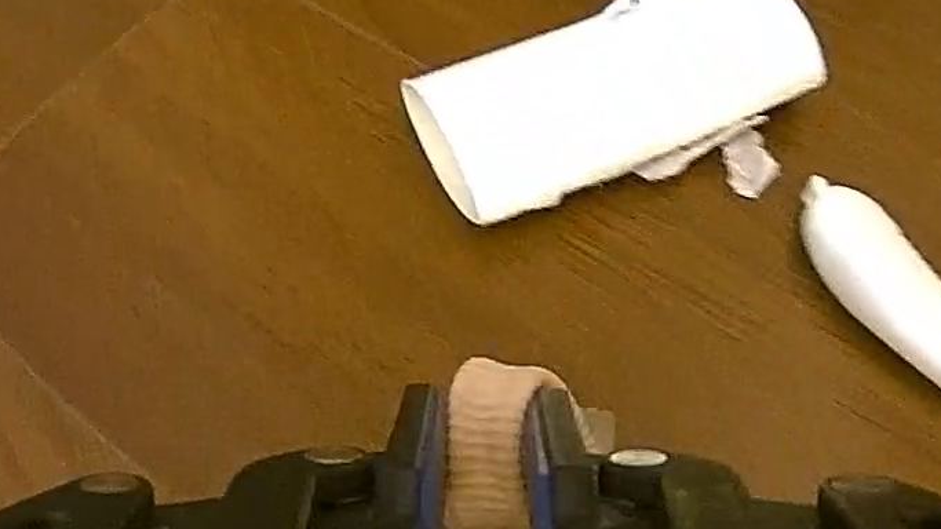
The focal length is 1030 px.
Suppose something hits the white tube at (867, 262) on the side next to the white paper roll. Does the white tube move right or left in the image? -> right
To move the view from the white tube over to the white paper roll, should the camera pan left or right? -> left
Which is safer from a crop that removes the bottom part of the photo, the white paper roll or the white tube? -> the white paper roll
